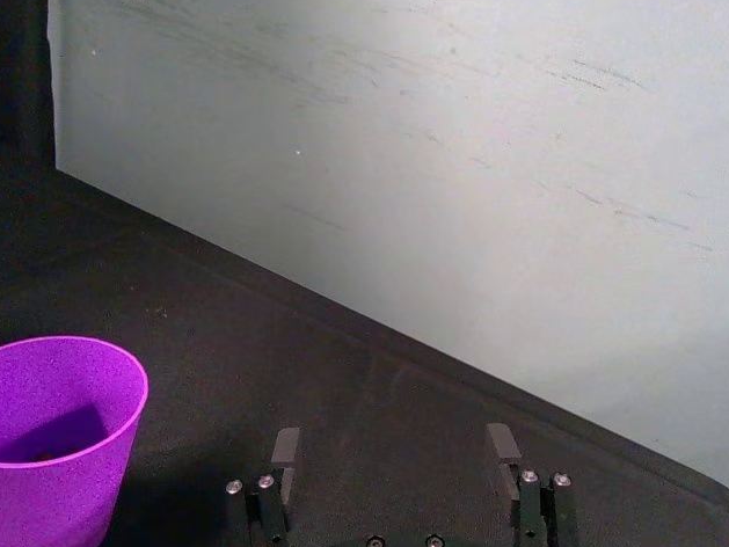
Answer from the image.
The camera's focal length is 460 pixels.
Need depth of the surface at (286,104) from the camera.
Answer:
0.702 m, roughly.
Need depth of the surface at (239,170) from the camera.
Answer:
0.768 m, roughly.
Need depth of the surface at (554,357) from the camera.
Answer:
0.712 m, roughly.
Need depth of the surface at (71,519) from the camera.
Answer:
0.165 m, roughly.
Need depth of the surface at (641,438) from the camera.
Answer:
0.718 m, roughly.
